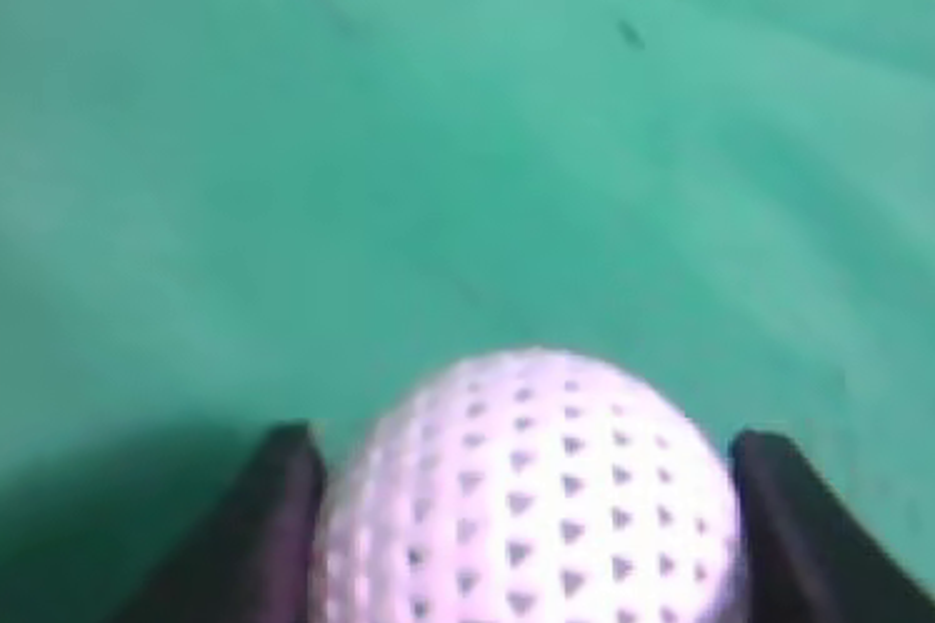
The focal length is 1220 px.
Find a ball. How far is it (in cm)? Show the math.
Position in the image: (531, 569)
Edge pixels: (316, 582), (743, 582)
Apparent size = 743 - 316 = 427 px
Real size ≈ 3.5 cm
Distance = focal length × real size / apparent size = 1220 × 3.5 / 427 = 10.0 cm
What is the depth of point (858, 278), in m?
0.19
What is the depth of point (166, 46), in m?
0.18
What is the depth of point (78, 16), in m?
0.18
